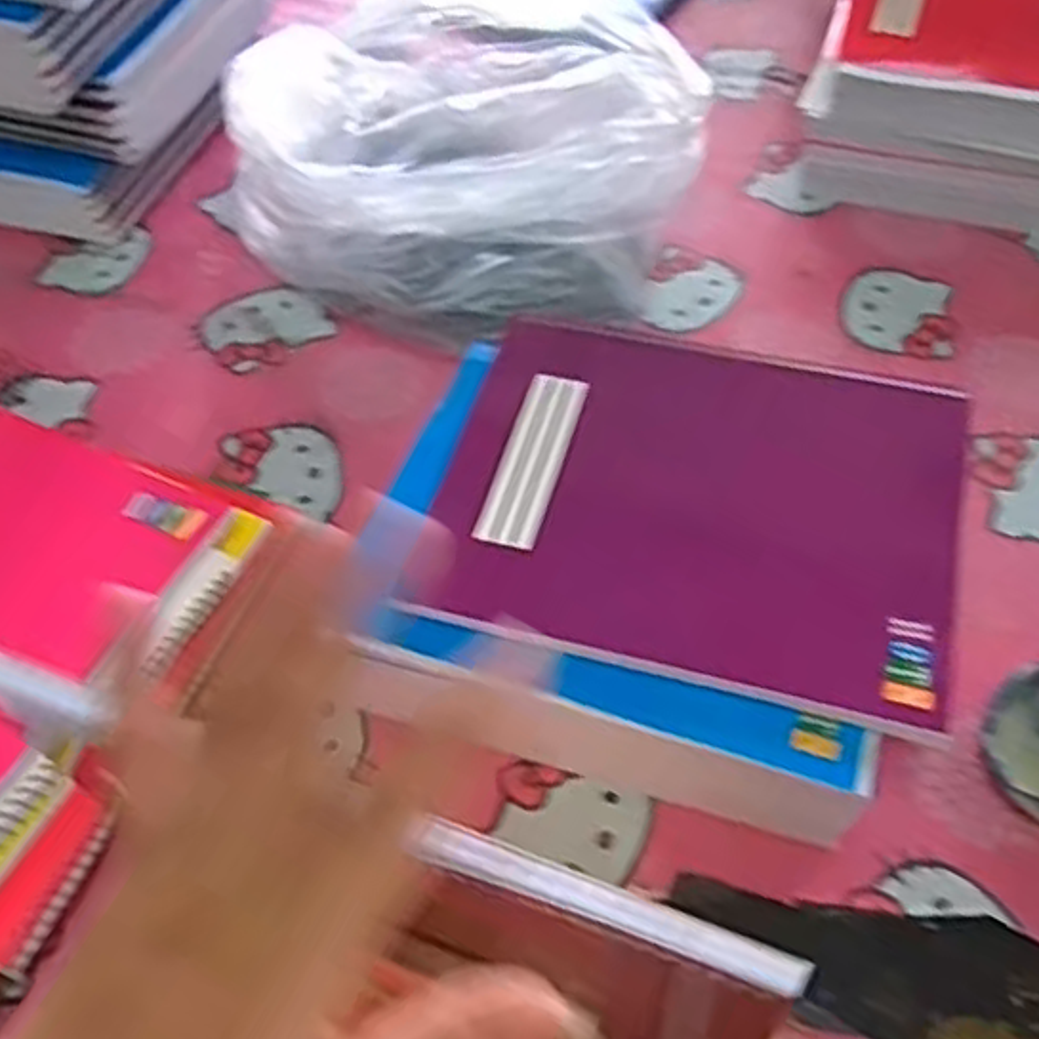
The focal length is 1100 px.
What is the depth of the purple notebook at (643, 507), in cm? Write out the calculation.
Endpoints: (389, 489), (958, 594)
True span ≈ 28.5 cm
Apparent span = √((958 - 389)² + (594 - 489)²) = 579 px
Depth = focal length · true span / apparent span = 1100 · 28.5 / 579 = 54.1 cm
